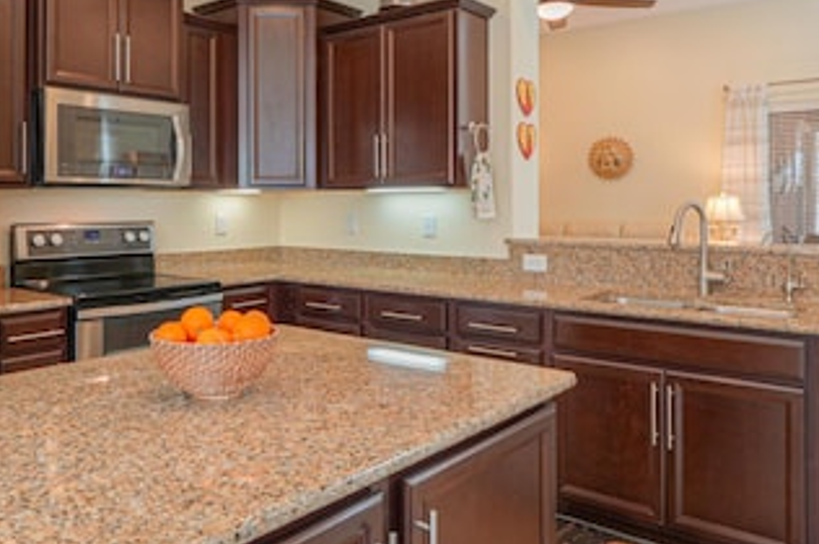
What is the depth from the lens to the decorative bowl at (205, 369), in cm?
145.5
